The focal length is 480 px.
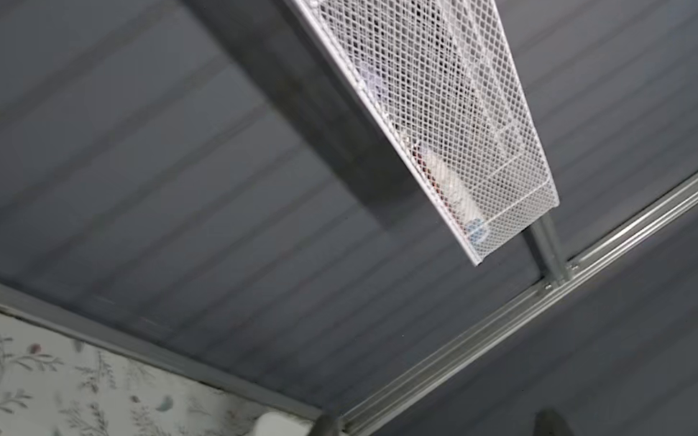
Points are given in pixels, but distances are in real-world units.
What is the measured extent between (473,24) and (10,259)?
1.477ft

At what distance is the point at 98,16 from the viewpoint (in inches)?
14.65

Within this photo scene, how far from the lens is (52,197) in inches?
18.38

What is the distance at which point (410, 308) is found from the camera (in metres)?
0.756

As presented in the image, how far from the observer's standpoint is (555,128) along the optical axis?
1.877ft

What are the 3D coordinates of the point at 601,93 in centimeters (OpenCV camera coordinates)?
(31.8, -14.6, 55.3)

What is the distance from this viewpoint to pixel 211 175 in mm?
493

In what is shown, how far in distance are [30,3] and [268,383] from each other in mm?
557

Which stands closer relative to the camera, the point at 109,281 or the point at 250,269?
the point at 109,281

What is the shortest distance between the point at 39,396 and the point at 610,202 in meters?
0.730

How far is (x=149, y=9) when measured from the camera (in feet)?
1.235

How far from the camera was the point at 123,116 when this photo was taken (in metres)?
0.431

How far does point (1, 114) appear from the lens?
0.407 m

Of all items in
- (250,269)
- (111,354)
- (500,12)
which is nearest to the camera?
(500,12)

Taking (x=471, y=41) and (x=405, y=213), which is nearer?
(x=471, y=41)

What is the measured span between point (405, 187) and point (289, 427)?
0.957 ft

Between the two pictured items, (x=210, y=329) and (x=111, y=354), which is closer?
(x=111, y=354)

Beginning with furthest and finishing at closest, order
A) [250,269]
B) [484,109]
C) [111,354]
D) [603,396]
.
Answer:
[603,396]
[250,269]
[111,354]
[484,109]

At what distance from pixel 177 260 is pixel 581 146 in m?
0.506

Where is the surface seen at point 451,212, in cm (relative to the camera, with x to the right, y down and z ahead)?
(9.3, -0.5, 42.6)

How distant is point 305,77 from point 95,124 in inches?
6.62

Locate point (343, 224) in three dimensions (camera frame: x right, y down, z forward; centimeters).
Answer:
(-0.1, 0.5, 58.9)

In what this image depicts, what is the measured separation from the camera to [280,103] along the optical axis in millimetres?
457
